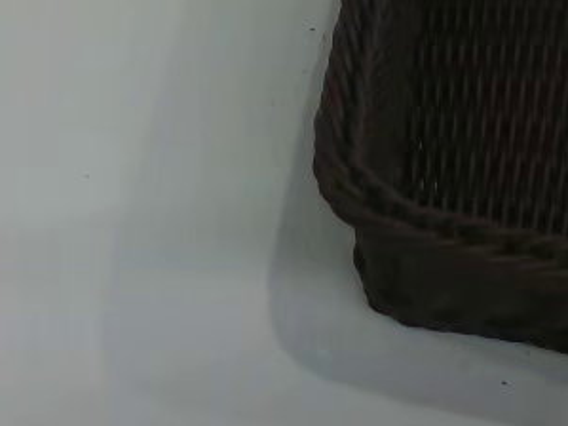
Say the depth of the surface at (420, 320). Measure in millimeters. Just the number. 452
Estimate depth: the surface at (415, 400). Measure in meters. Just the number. 0.445
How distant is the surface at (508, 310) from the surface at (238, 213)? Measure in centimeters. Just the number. 12.2
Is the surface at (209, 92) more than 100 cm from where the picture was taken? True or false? false
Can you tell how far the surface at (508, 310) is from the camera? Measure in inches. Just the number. 16.7
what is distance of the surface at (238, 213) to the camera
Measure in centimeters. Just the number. 48.4
